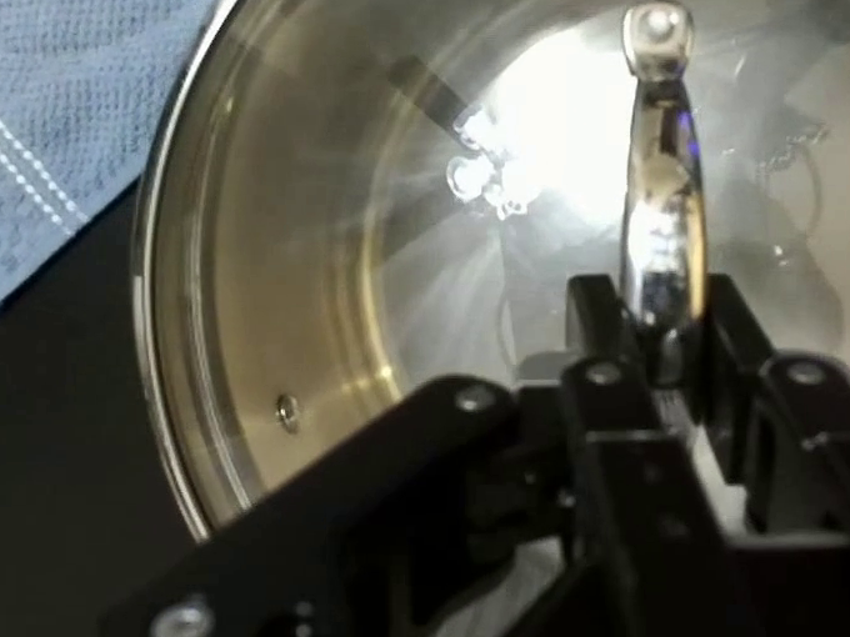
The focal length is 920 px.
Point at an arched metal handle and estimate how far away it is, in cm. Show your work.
Location: (661, 227)
Opposite edges: (626, 194), (703, 194)
Span in the image = 703 − 626 = 77 px
True span ≈ 1.3 cm
Distance from the camera = focal length × true span / span in the image = 920 × 1.3 / 77 = 15.5 cm
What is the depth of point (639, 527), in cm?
8.9
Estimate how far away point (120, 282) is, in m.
0.36
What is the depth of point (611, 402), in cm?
12.2
